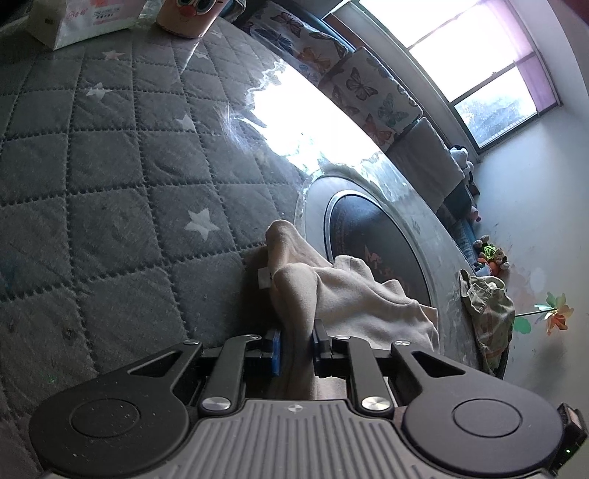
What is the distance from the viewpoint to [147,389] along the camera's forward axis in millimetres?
60

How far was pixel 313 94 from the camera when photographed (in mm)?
432

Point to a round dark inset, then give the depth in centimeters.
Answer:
(371, 239), 33.4 centimeters

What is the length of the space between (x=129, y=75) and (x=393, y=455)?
29.8cm

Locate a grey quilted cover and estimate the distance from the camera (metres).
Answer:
(110, 191), 0.133 metres

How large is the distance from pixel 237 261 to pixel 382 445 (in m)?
0.15

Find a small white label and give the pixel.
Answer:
(264,278)

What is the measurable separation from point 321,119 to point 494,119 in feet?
9.65

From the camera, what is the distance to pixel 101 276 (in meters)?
0.11

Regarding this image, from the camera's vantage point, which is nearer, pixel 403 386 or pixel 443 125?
pixel 403 386

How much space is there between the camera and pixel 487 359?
47.5 cm

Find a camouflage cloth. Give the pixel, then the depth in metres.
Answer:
(489, 317), 0.509 metres

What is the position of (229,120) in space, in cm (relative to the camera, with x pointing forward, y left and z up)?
(23.9, 6.6, 13.6)

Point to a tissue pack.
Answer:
(81, 18)

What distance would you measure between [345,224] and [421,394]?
25.6cm

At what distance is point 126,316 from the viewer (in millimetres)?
116

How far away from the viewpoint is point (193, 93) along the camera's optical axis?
0.22 meters

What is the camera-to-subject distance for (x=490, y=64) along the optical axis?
64.90 inches

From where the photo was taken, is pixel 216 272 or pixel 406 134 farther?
pixel 406 134

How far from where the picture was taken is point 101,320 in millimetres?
106

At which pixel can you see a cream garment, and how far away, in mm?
[353, 294], 205 mm

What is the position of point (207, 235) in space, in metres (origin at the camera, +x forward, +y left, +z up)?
(0.171, 0.058, 0.015)

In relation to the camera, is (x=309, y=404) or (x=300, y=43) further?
(x=300, y=43)
